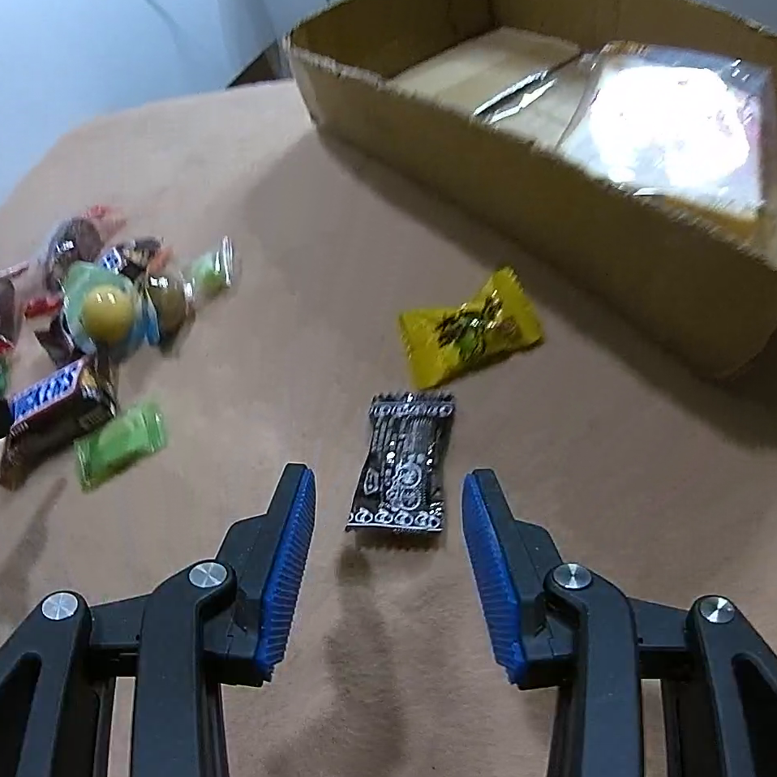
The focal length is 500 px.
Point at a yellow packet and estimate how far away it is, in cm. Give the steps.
Pixel: (449, 341)
Edges: (407, 354), (529, 301)
Span in pixels = sqrt((529 - 407)**2 + (354 - 301)**2) = 133 px
Physical span ~ 4.6 cm
Depth = focal length * physical span / span in pixels = 500 * 4.6 / 133 = 17.3 cm
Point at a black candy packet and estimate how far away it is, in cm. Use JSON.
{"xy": [400, 487], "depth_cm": 14.7}
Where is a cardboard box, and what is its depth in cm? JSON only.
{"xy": [395, 66], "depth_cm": 27.6}
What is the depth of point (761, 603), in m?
0.105
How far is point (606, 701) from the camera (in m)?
0.046
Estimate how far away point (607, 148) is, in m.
0.159
